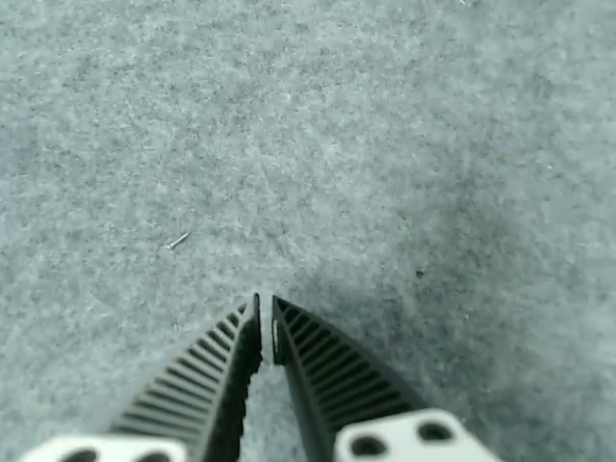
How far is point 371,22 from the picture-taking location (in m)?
0.183

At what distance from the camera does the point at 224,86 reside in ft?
0.580

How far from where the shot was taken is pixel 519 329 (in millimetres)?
160

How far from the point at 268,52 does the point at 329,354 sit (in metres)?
0.130

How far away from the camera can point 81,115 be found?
17.6cm

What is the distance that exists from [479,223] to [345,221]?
51mm

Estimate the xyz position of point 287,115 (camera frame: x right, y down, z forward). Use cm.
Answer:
(-0.5, -4.5, 17.6)

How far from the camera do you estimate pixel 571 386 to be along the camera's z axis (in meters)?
0.157

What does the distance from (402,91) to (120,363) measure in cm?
15.1

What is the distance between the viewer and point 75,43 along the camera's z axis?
0.179 metres

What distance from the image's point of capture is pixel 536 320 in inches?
6.33

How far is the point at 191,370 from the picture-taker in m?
0.093

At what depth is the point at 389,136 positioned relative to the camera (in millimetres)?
174

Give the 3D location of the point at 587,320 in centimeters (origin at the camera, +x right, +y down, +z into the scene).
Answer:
(10.6, 3.4, 16.1)

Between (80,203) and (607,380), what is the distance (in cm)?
20.7

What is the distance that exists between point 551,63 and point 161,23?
16.0 cm

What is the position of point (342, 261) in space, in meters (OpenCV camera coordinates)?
(0.016, 0.013, 0.166)

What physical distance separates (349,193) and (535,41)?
10.1 centimetres
